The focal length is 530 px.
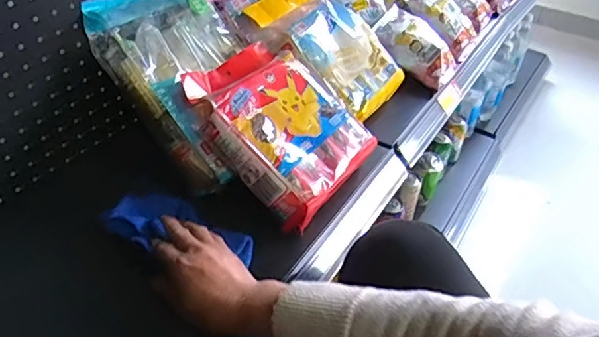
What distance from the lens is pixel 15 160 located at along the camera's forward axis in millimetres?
635

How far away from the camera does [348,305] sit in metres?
0.45

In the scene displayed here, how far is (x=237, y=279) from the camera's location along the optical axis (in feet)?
1.74

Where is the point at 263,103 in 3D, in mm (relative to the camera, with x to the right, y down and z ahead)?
(-45, -80, 659)

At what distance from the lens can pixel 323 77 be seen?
766mm

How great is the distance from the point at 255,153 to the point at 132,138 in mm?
256

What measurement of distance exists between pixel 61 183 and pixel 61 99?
115mm

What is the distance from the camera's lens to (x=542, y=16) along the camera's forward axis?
219.7 cm

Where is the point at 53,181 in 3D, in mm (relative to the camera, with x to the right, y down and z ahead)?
(-322, 17, 694)

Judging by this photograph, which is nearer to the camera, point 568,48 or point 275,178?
point 275,178

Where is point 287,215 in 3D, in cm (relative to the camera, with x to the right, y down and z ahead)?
(-1.5, 5.6, 63.6)

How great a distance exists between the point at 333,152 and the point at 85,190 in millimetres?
346

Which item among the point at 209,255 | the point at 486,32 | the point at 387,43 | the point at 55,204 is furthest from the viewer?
the point at 486,32

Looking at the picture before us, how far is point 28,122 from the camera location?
2.069 feet

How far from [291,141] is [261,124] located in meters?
0.04

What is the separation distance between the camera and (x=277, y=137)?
64.2cm

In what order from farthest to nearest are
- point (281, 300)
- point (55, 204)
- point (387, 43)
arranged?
point (387, 43) → point (55, 204) → point (281, 300)

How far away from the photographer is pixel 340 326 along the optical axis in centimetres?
44.5

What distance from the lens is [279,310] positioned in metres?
0.47

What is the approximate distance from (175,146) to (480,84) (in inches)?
37.53

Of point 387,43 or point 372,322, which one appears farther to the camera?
point 387,43

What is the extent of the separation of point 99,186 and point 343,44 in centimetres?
41.7
